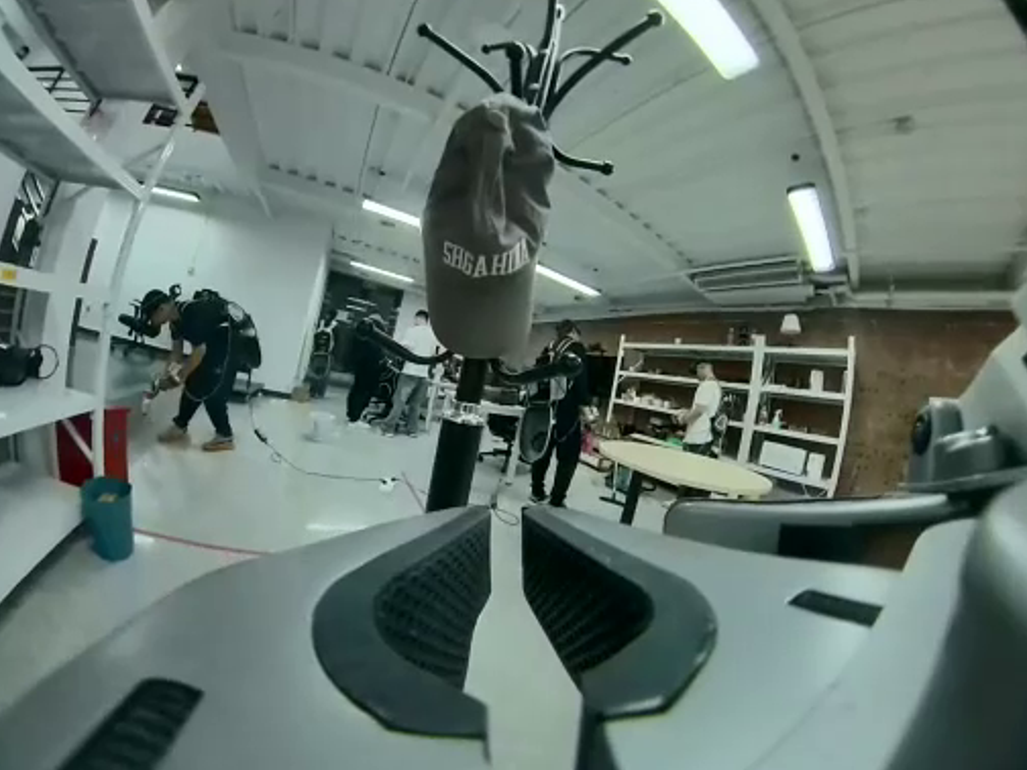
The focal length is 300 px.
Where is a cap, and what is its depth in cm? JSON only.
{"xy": [485, 206], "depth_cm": 21.9}
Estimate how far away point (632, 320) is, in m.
4.489
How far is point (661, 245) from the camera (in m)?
2.999
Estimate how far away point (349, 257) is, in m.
4.243
